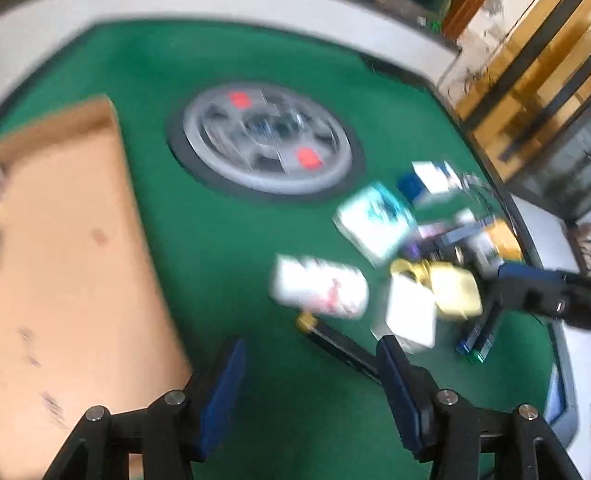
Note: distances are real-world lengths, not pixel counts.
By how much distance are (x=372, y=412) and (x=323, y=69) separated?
524 millimetres

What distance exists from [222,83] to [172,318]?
1.039ft

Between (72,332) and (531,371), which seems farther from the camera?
(531,371)

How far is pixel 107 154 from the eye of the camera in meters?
0.229

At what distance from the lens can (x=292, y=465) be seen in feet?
0.479

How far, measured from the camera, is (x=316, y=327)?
193 millimetres

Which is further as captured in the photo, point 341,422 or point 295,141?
point 295,141

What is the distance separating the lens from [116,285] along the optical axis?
0.568 ft

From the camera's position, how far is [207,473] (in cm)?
12.9

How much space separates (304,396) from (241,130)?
0.265m

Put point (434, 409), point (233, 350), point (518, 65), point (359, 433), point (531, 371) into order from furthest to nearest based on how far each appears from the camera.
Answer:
point (518, 65), point (531, 371), point (359, 433), point (233, 350), point (434, 409)

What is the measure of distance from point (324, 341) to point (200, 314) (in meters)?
0.088

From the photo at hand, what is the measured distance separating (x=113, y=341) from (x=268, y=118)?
28.4 cm

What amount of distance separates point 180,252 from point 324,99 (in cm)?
31.7

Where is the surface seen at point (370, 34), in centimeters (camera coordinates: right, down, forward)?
(32.6, -96.8, 106.4)

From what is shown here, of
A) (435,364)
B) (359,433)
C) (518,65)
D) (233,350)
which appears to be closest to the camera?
(233,350)

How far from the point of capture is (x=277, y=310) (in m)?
0.205

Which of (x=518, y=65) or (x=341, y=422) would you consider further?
(x=518, y=65)

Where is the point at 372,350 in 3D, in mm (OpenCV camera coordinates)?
(60, 86, 207)

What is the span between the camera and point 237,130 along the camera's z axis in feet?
0.973

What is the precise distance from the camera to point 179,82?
326 millimetres

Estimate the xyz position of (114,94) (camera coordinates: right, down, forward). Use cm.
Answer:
(-23.4, -19.2, 28.5)

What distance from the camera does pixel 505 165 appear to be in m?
1.349
